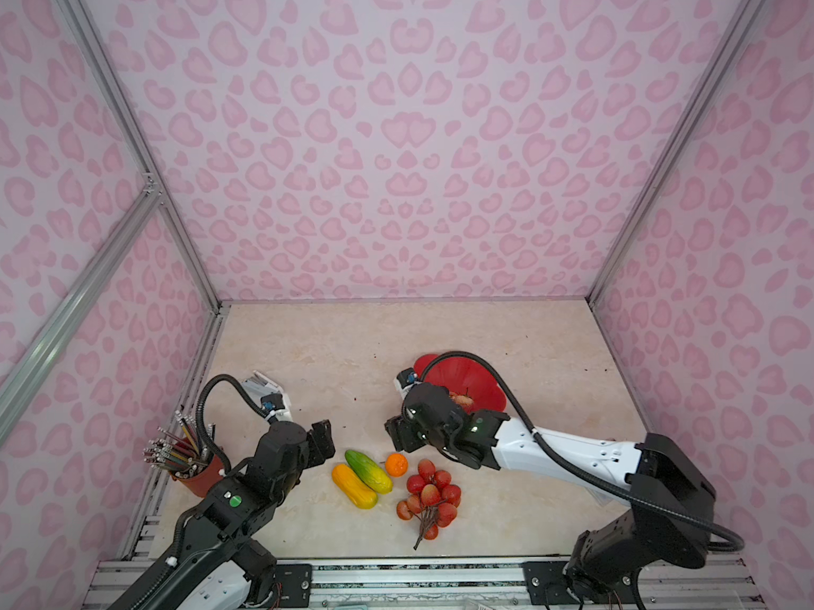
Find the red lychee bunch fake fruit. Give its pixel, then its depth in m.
(432, 499), 0.766 m
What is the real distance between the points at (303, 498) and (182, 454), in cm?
26.4
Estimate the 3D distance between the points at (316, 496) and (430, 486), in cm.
25.4
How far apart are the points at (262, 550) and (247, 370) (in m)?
0.51
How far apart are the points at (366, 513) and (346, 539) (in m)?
0.06
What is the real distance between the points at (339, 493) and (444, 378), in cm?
39.1
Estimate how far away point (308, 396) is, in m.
1.03
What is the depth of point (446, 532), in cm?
80.8
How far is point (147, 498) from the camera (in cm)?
90.7
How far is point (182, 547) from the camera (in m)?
0.49
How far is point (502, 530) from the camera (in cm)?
81.7
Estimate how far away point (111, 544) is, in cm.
81.2
